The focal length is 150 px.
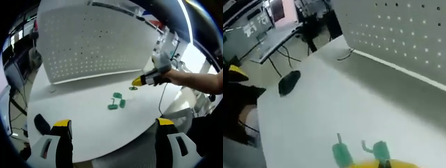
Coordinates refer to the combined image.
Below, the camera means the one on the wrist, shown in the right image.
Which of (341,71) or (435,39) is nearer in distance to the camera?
(435,39)

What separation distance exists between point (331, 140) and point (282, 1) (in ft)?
2.361

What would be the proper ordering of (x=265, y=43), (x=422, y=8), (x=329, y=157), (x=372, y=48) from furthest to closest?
(x=265, y=43)
(x=372, y=48)
(x=329, y=157)
(x=422, y=8)

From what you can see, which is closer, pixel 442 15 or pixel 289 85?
pixel 442 15

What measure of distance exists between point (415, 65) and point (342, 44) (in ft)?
1.126

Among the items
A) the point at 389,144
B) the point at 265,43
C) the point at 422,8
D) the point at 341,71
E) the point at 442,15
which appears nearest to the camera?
the point at 442,15

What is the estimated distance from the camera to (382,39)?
301 mm

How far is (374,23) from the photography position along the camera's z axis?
0.949ft

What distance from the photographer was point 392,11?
0.729 ft

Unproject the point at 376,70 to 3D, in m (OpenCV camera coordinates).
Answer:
(0.099, -0.032, 0.345)

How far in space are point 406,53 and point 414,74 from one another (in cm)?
5.3

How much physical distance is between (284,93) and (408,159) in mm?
397

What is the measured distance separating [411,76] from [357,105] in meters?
0.130

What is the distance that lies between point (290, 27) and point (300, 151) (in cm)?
59.0

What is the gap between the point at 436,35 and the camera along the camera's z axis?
17.4 cm

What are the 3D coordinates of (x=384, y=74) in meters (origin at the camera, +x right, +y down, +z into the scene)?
(0.113, -0.021, 0.322)

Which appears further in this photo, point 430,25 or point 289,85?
point 289,85

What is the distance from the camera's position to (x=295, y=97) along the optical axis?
0.416 m

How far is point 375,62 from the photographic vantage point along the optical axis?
37.2cm

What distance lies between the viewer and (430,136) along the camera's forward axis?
175 millimetres

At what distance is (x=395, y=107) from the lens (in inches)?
9.69

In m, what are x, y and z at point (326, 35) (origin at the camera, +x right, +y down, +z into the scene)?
(-0.235, -1.115, 3.365)

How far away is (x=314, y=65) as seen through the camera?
1.679 feet
